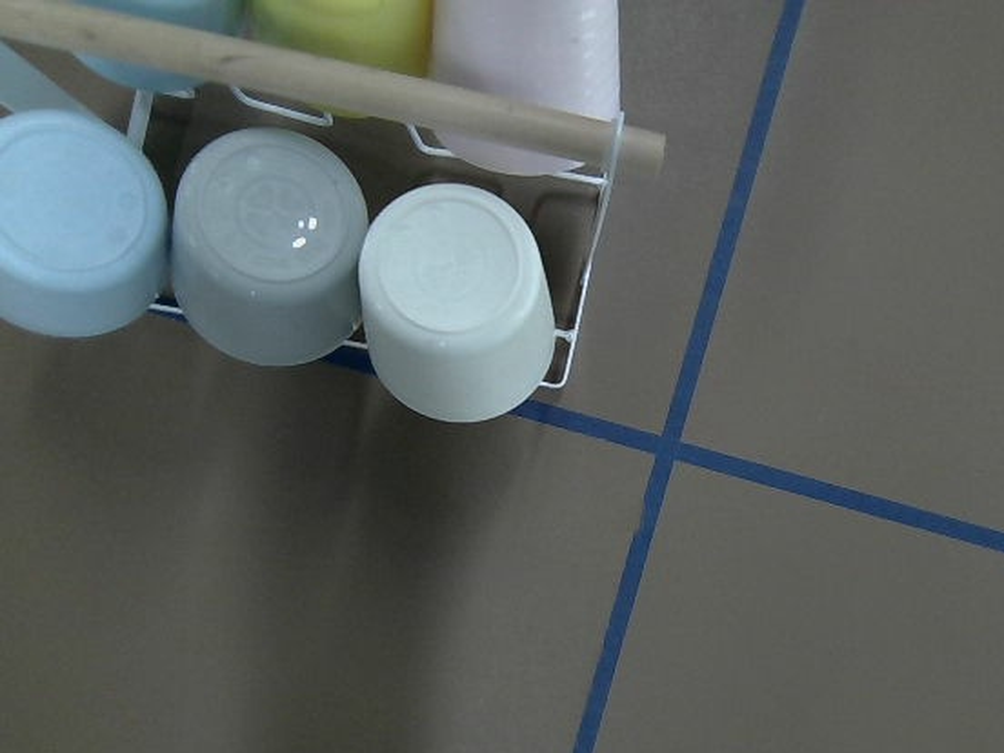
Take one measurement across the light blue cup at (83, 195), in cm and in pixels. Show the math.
Actual span ≈ 7.1 cm
Endpoints: (83, 115), (83, 335)
Span in pixels = 335 − 115 = 220 px
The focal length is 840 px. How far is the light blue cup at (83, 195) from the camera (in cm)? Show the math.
Distance from the camera = focal length × actual span / span in pixels = 840 × 7.1 / 220 = 27.1 cm
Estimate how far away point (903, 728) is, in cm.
43.4
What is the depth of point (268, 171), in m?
0.260
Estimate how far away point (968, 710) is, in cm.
43.6
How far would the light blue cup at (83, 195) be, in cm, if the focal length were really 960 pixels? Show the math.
Distance from the camera = focal length × actual span / span in pixels = 960 × 7.1 / 220 = 31.0 cm
